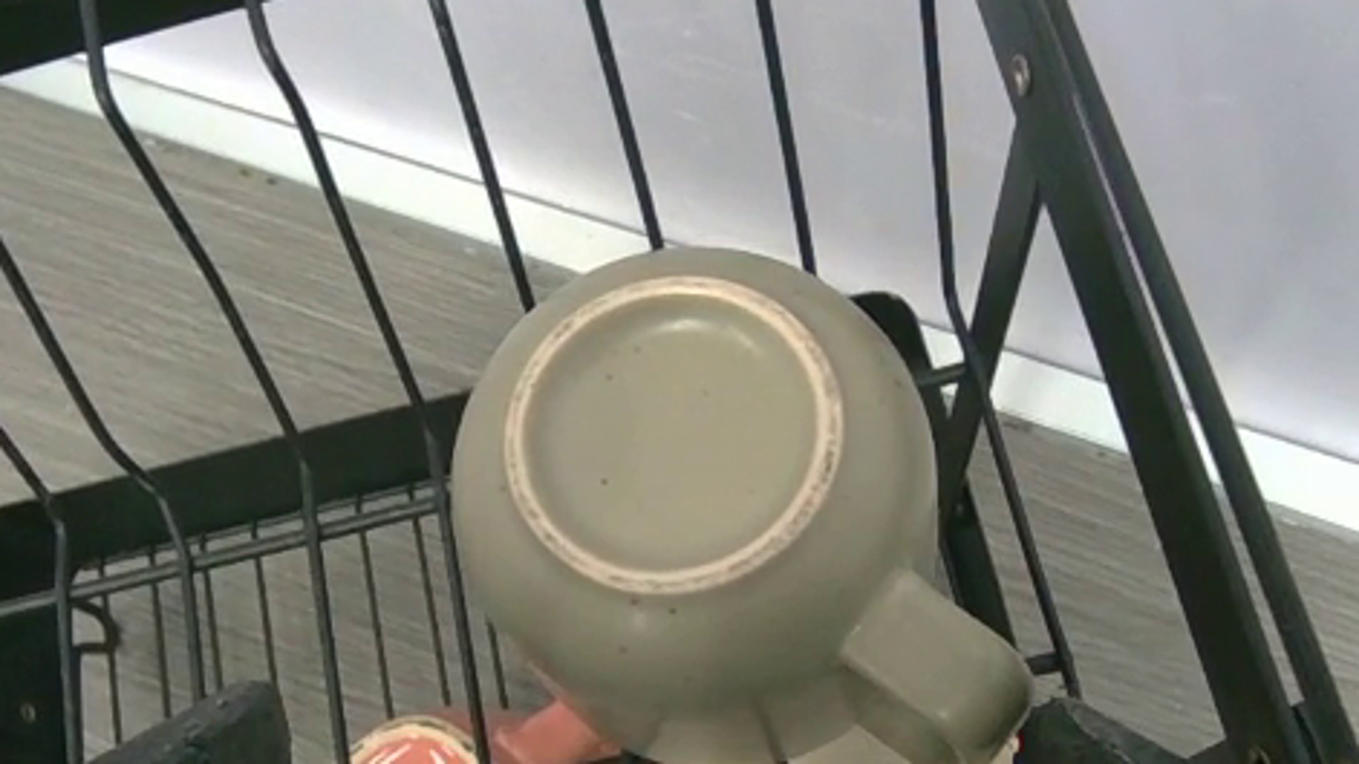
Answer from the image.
Would the claim 'the beige-grey mug sits to the left of the handle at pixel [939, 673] from the camera's view' be accurate? yes
After a quarter turn clockwise, is the handle below or above the beige-grey mug? below
